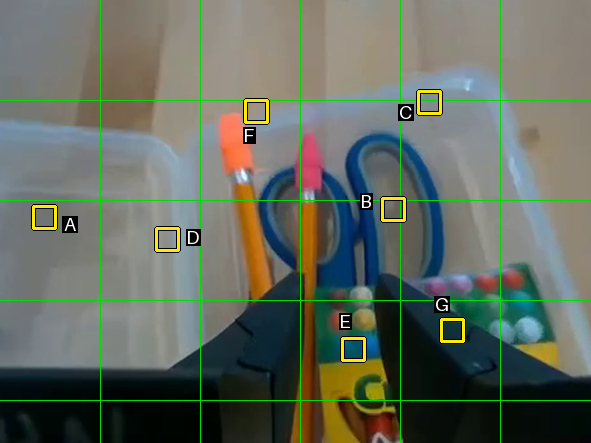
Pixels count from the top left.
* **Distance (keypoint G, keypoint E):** 0.060 m
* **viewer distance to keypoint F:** 0.210 m
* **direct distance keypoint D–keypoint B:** 0.110 m
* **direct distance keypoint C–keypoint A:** 0.209 m
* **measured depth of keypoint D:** 0.199 m
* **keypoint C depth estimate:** 0.191 m
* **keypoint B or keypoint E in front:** keypoint E
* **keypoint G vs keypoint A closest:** keypoint G
